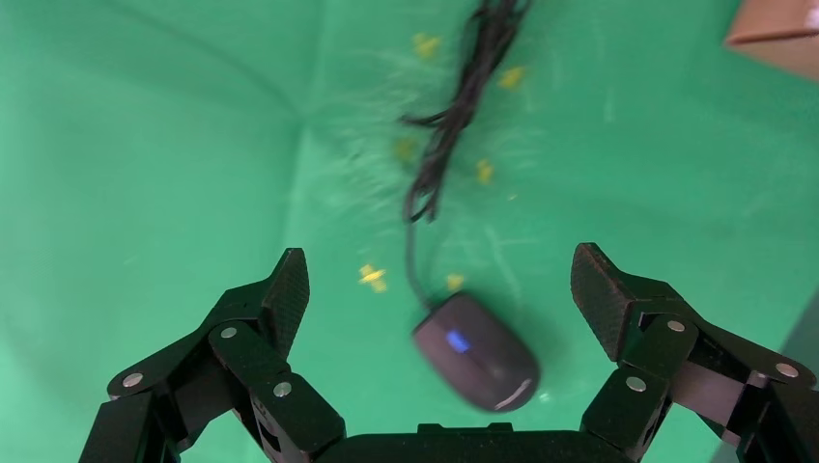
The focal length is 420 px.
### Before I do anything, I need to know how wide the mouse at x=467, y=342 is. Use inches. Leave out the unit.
2.3

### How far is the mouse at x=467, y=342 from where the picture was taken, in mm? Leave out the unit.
286

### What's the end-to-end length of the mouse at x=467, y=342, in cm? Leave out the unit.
9.7

